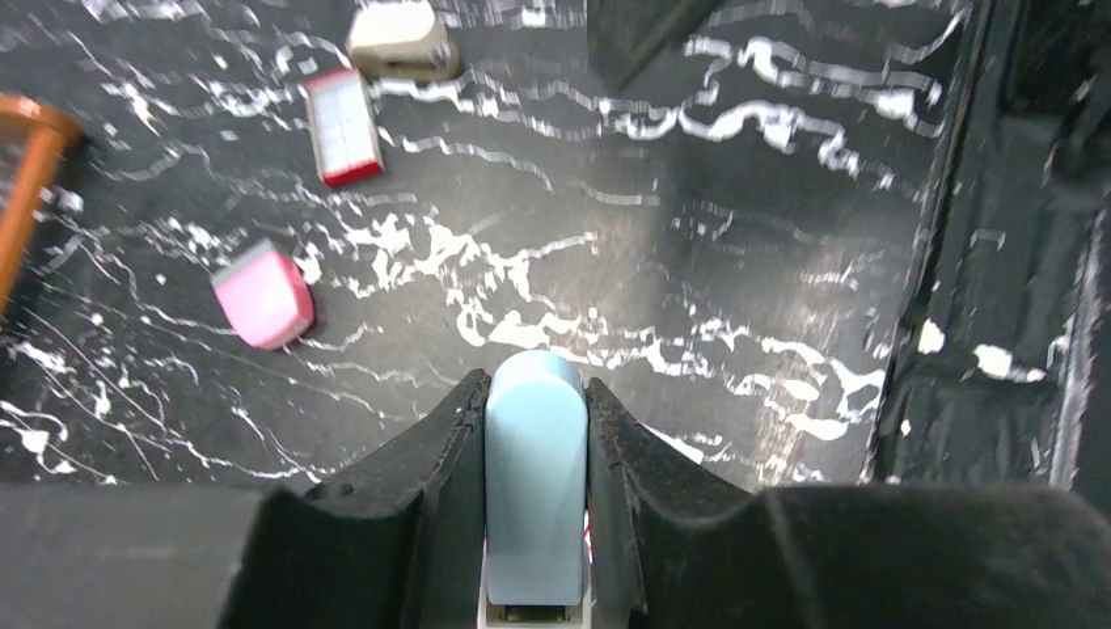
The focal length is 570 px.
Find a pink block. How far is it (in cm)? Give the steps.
Location: (260, 287)
Edges: (237, 259), (294, 338)
Span in the image = √((294 − 237)² + (338 − 259)²) = 97 px
Actual span ≈ 5.6 cm
Distance = focal length × actual span / span in the image = 570 × 5.6 / 97 = 32.9 cm
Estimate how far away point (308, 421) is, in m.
0.32
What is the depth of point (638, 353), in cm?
29.4
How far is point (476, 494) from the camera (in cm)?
11.5
